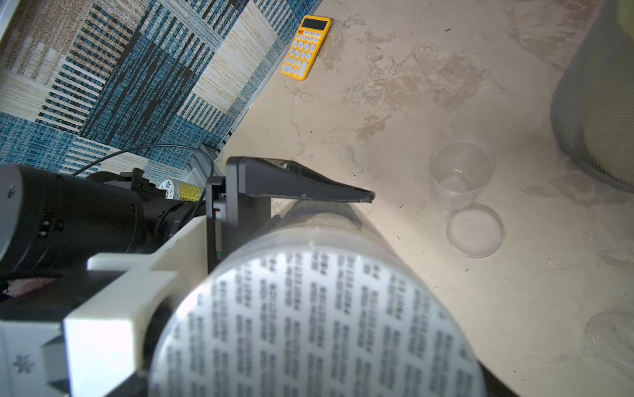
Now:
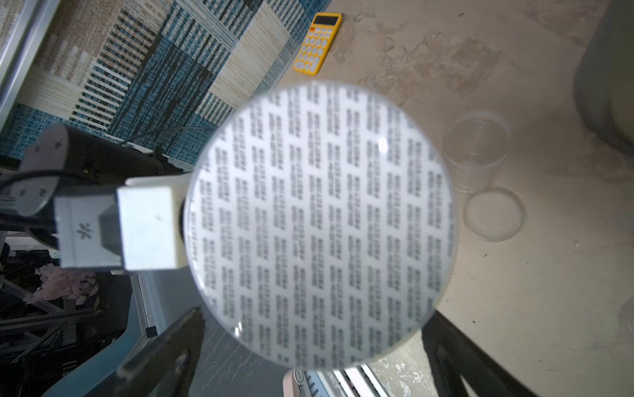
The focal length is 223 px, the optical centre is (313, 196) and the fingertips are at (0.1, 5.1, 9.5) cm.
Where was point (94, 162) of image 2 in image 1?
[57, 212]
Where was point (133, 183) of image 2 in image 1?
[97, 265]
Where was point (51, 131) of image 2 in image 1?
[3, 174]
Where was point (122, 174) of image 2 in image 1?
[92, 216]
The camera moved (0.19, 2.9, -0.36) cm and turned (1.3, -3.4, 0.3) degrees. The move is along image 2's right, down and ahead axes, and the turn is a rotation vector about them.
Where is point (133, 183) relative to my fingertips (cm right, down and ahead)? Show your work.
Match in image 1: (97, 265)
Lens distortion: small
Corrected for the turn = (97, 265) rotated by (-1.3, 3.4, -0.3) degrees = (120, 268)
Disparity in y = 268 - 183 = 85 px
Pixels from centre = 268 - 196 = 72 px
Depth = (focal length * move down - pixels from centre * move ahead) / disparity = (223 * 2.9 - 72 * (-0.36)) / 85 = (646.7 - (-25.92)) / 85 = 672.62 / 85 = 7.9 cm
Right of the camera = (x - centre x) * depth / focal length = (133 - 313) * 7.9 / 223 = -6.4 cm
Down from the camera = (y - centre y) * depth / focal length = (183 - 196) * 7.9 / 223 = -0.5 cm
From the fingertips = (right, down, depth) - fingertips = (-6.4, -0.5, 7.9) - (0.1, 5.1, 9.5) = (-6.5, -5.6, -1.6) cm
If I closed now, would that point be between the fingertips? no
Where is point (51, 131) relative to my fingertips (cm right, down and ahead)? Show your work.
Match in image 1: (3, 174)
Lens distortion: small
Corrected for the turn = (3, 174) rotated by (-1.3, 3.4, -0.3) degrees = (39, 182)
Disparity in y = 182 - 131 = 51 px
Pixels from centre = 182 - 196 = -14 px
Depth = (focal length * move down - pixels from centre * move ahead) / disparity = (223 * 2.9 - (-14) * (-0.36)) / 51 = (646.7 - 5.04) / 51 = 641.66 / 51 = 12.6 cm
Right of the camera: about -14.9 cm
Down from the camera: about -3.4 cm
From the fingertips = (right, down, depth) - fingertips = (-14.9, -3.4, 12.6) - (0.1, 5.1, 9.5) = (-15.0, -8.5, 3.1) cm
If I closed now, would that point be between the fingertips? no
